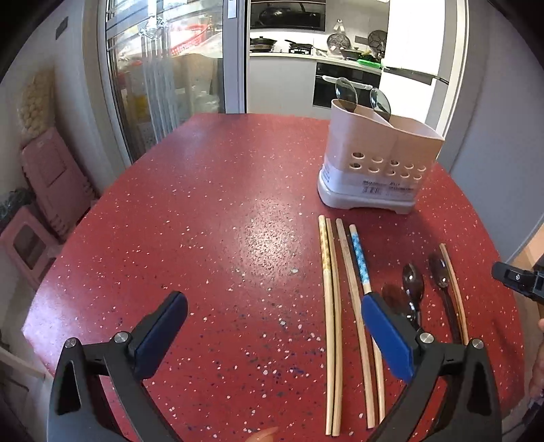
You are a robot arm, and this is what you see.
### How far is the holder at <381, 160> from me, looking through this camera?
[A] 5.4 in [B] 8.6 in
[B]

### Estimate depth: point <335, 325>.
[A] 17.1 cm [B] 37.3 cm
[A]

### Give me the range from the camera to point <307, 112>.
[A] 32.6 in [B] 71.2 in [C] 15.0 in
[B]

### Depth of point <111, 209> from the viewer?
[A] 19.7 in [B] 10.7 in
[B]

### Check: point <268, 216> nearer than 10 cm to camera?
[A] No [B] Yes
[A]

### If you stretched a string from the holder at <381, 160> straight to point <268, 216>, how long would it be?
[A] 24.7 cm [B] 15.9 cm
[B]

